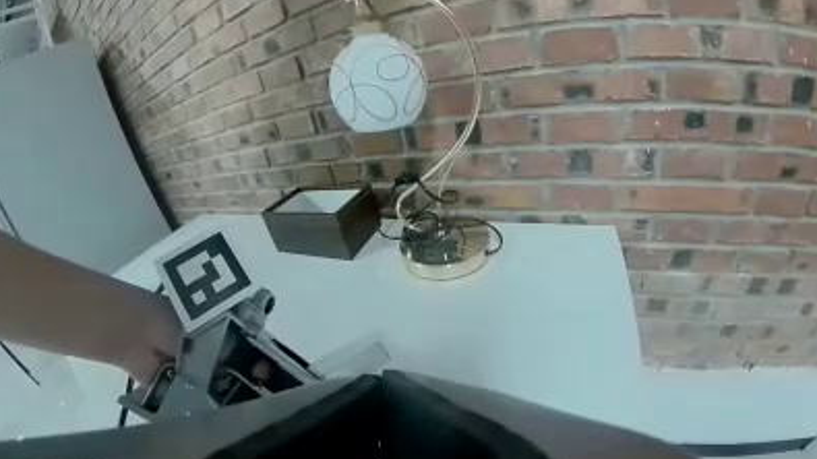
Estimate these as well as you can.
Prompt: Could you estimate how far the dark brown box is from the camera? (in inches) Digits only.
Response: 21.6

